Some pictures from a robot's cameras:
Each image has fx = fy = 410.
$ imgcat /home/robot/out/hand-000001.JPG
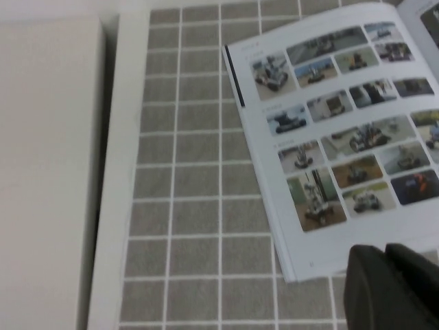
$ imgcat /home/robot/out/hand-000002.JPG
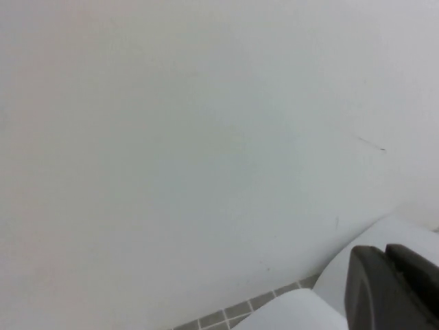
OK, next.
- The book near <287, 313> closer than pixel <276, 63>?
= No
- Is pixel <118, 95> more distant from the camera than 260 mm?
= Yes
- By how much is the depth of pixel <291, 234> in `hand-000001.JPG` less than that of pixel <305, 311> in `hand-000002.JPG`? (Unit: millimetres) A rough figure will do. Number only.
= 298
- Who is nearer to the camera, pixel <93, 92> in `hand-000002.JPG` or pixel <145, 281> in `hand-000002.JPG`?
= pixel <93, 92> in `hand-000002.JPG`
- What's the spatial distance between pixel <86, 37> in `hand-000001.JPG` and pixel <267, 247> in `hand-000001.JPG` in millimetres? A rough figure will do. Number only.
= 346
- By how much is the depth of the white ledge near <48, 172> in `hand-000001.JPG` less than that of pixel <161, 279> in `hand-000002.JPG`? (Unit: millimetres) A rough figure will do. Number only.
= 225
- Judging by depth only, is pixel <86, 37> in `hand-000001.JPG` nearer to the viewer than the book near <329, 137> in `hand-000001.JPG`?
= No
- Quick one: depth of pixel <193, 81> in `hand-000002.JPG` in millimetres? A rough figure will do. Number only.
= 514
